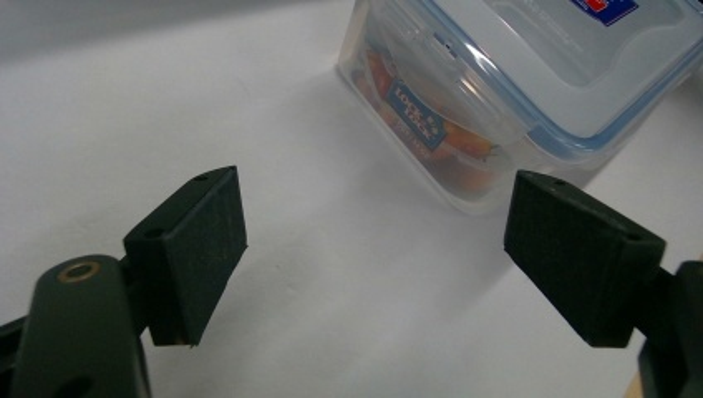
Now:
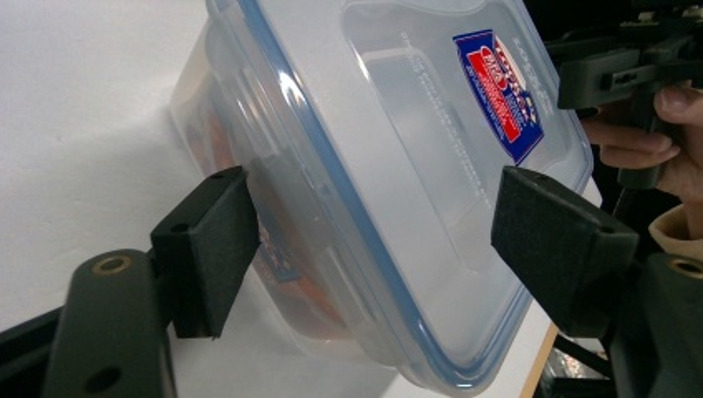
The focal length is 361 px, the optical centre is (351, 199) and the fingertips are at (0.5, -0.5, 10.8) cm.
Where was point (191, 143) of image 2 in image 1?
[356, 82]
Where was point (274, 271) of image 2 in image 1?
[427, 144]
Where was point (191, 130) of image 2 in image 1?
[355, 72]
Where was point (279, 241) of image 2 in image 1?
[428, 112]
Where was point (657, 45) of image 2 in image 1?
out of view
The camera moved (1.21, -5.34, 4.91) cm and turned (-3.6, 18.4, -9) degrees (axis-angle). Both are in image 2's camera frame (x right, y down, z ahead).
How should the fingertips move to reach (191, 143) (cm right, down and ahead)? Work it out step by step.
Same point in image 1: (356, 82)
Lens distortion: small
With the camera's turn undone = (356, 82) rotated by (3.6, -18.4, 9) degrees = (258, 44)
Parallax in y = 44 - 143 = -99 px
Pixels from centre = 44 - 199 = -155 px
Depth = (focal length * move down - pixels from centre * move ahead) / parallax = (361 * (-5.34) - (-155) * 4.91) / (-99) = (-1927.74 - (-761.05)) / (-99) = -1166.69 / (-99) = 11.8 cm
Right of the camera = (x - centre x) * depth / focal length = (191 - 351) * 11.8 / 361 = -5.2 cm
Down from the camera = (y - centre y) * depth / focal length = (143 - 199) * 11.8 / 361 = -1.8 cm
From the fingertips = (right, down, depth) - fingertips = (-5.2, -1.8, 11.8) - (0.5, -0.5, 10.8) = (-5.7, -1.3, 1.0) cm
Is that point where the fingertips would close? no
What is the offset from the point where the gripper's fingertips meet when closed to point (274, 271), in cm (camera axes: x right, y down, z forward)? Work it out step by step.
Same point in image 1: (427, 144)
Lens distortion: small
With the camera's turn undone = (427, 144) rotated by (3.6, -18.4, 9) degrees = (320, 125)
Parallax in y = 125 - 271 = -146 px
Pixels from centre = 125 - 199 = -74 px
Depth = (focal length * move down - pixels from centre * move ahead) / parallax = (361 * (-5.34) - (-74) * 4.91) / (-146) = (-1927.74 - (-363.34)) / (-146) = -1564.4 / (-146) = 10.7 cm
Right of the camera = (x - centre x) * depth / focal length = (274 - 351) * 10.7 / 361 = -2.3 cm
Down from the camera = (y - centre y) * depth / focal length = (271 - 199) * 10.7 / 361 = 2.1 cm
From the fingertips = (right, down, depth) - fingertips = (-2.3, 2.1, 10.7) - (0.5, -0.5, 10.8) = (-2.8, 2.6, -0.1) cm
Is that point where the fingertips would close? no
